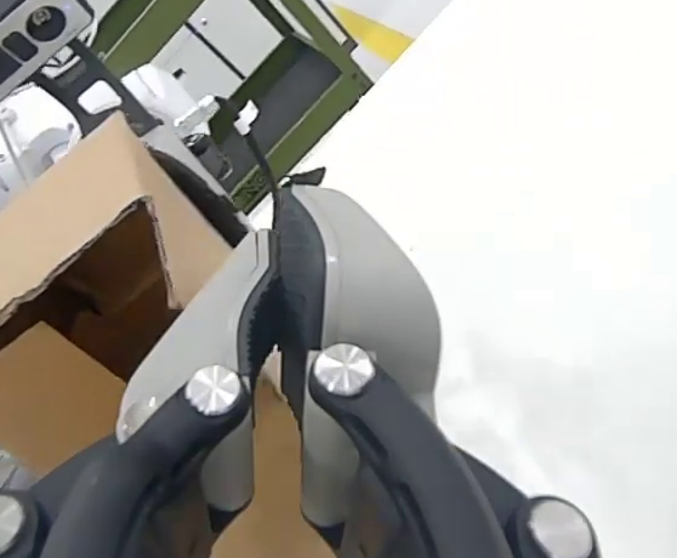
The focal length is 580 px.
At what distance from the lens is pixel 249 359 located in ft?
0.317

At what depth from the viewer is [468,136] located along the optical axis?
0.506 meters

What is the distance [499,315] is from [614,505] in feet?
0.450

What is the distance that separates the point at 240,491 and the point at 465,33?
22.75 inches

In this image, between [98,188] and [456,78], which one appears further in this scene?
[456,78]

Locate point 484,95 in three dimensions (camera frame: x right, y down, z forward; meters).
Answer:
(0.128, -0.167, 0.515)

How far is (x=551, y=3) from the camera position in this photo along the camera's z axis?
508mm

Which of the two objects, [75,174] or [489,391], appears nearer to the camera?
[75,174]

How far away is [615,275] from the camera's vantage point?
1.196 feet

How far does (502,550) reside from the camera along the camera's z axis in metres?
0.068

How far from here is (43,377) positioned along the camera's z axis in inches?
6.17

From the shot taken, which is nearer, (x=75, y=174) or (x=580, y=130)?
(x=75, y=174)

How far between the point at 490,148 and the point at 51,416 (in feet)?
1.343

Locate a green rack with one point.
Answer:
(265, 1)

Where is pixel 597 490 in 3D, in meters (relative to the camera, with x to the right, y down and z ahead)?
(0.135, 0.111, 0.321)

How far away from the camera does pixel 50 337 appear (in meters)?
0.155

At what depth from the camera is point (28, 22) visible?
0.737ft

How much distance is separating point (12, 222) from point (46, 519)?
5.40 inches
